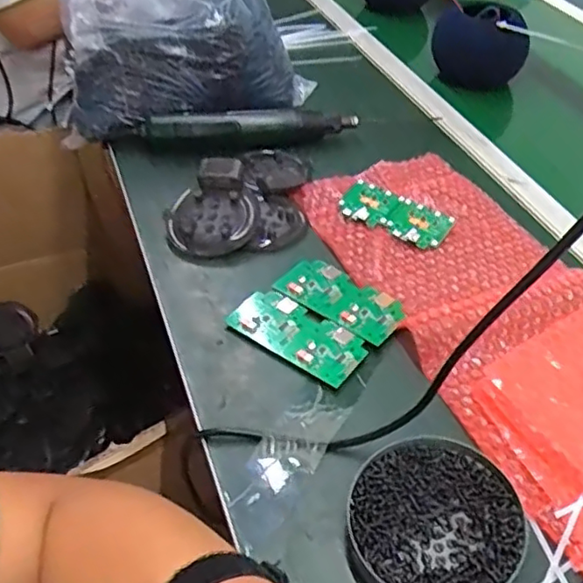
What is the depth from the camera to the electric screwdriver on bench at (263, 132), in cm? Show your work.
Edges: (142, 136), (359, 122)
Actual size across the line of sight ≈ 25.1 cm
Size in the image = √((359 − 142)² + (136 − 122)²) = 217 px
Focal length ≈ 630 px
Distance from the camera = focal length × actual size ÷ size in the image = 630 × 25.1 ÷ 217 = 72.9 cm
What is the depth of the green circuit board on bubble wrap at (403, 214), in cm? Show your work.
Edges: (342, 194), (445, 237)
Actual size across the line of sight ≈ 11.5 cm
Size in the image = √((445 − 342)² + (237 − 194)²) = 112 px
Distance from the camera = focal length × actual size ÷ size in the image = 630 × 11.5 ÷ 112 = 64.7 cm
